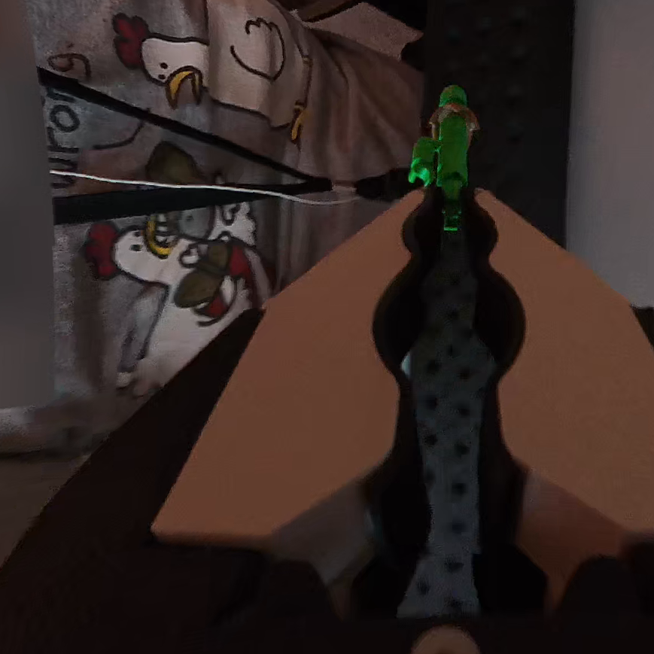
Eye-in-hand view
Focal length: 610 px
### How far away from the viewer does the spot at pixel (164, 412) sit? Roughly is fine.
Depth: 9 centimeters.

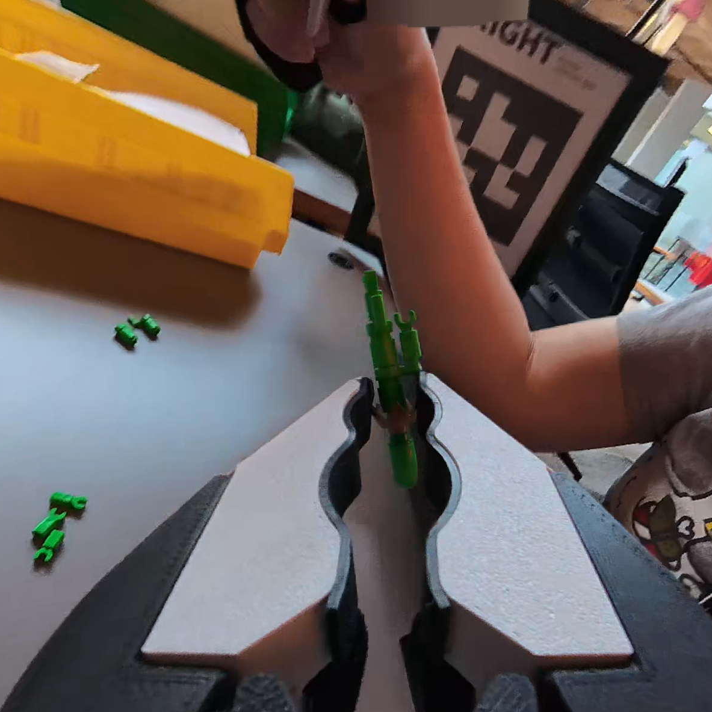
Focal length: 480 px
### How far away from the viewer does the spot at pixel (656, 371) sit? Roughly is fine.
Depth: 35 centimeters.

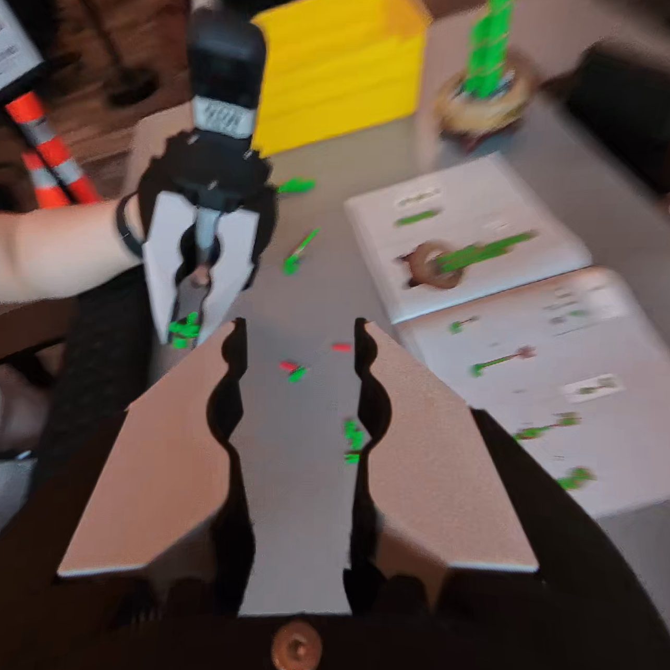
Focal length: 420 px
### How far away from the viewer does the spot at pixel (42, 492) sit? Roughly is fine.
Depth: 7 centimeters.

